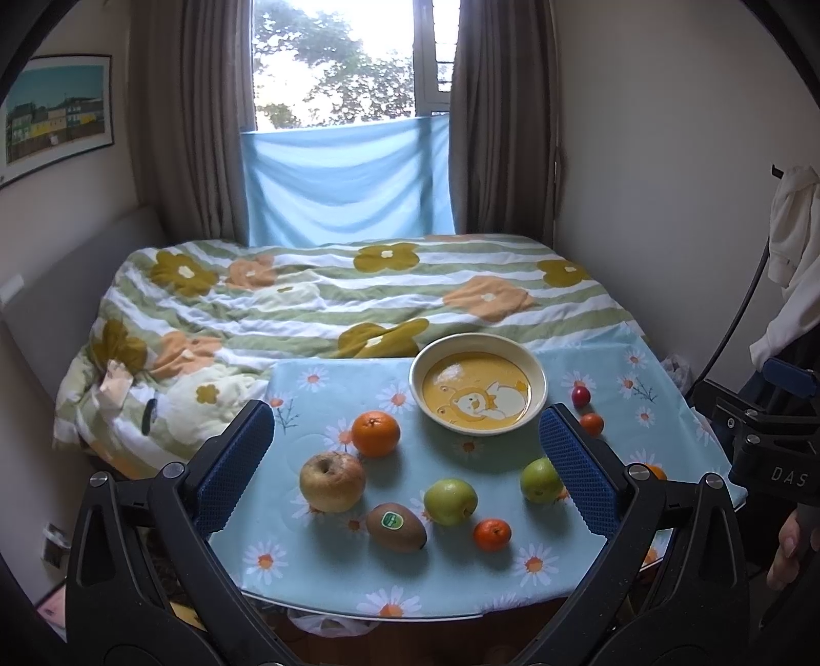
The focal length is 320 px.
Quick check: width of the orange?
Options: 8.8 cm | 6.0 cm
6.0 cm
